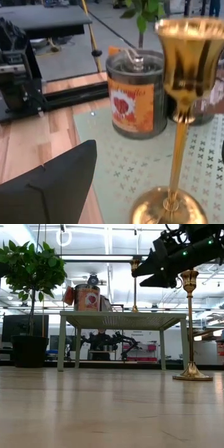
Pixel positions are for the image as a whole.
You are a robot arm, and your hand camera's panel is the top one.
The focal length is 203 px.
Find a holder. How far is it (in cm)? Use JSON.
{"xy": [137, 93], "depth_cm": 21.9}
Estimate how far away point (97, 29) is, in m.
4.434
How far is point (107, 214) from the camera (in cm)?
18.3
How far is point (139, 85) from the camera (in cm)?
21.3
